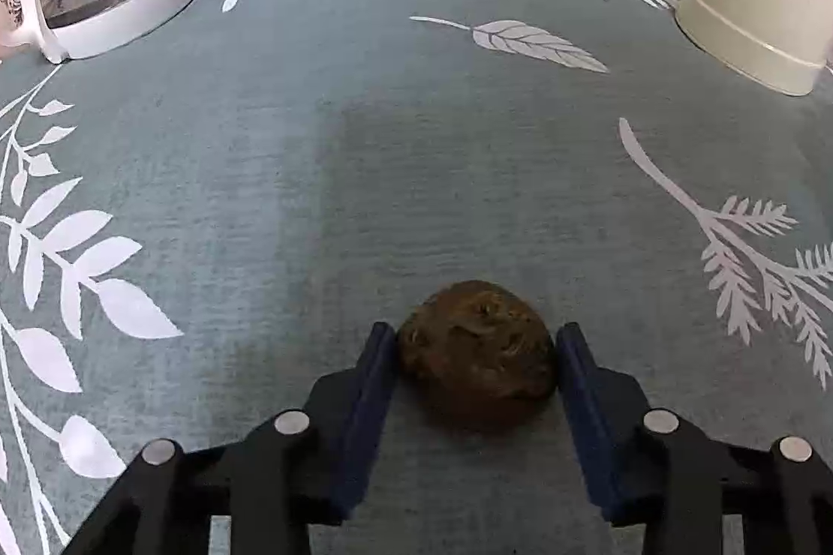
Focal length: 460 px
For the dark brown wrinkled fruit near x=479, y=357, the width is 0.037 metres.
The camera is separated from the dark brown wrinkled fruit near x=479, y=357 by 0.108 metres.
